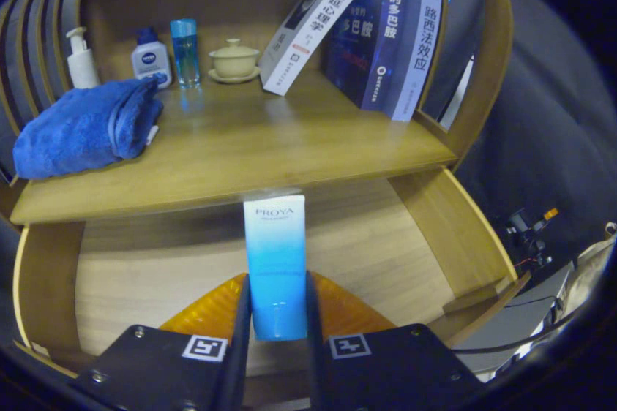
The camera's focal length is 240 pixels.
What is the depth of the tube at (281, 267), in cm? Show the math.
True span ≈ 3.4 cm
Edge pixels: (248, 269), (306, 267)
Span in the image = √((306 − 248)² + (269 − 267)²) = 58 px
Depth = focal length × true span / span in the image = 240 × 3.4 / 58 = 14.1 cm
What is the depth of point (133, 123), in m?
0.183
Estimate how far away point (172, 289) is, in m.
0.229
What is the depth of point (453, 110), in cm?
88.1
